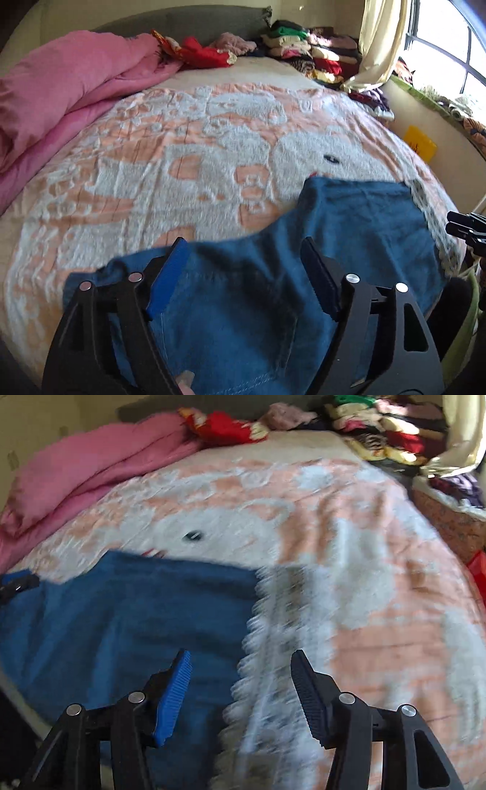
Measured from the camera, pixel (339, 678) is 15 cm away.
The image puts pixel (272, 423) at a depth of 125 cm.
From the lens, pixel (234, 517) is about 34 cm away.
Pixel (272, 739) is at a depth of 12 cm.
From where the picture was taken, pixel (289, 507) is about 34 cm away.
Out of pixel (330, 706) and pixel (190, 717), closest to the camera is pixel (330, 706).
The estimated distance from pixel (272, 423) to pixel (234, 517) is 143 cm.
